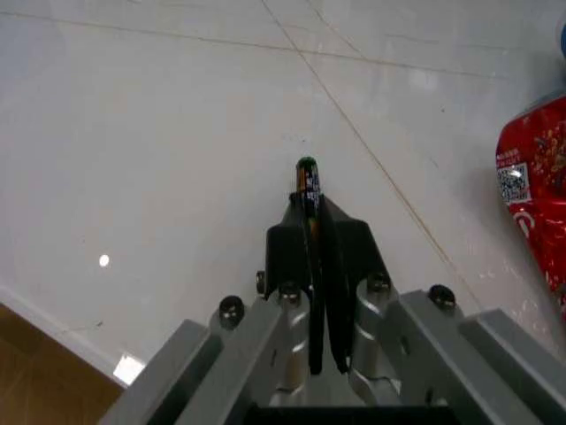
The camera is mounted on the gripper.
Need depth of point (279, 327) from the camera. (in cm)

7.9 centimeters

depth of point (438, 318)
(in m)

0.073 meters

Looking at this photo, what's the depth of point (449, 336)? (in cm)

6.9 centimeters

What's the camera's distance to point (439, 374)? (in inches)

2.6 inches

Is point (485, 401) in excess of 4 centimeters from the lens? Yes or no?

yes

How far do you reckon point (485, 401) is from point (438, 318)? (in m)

0.018 meters

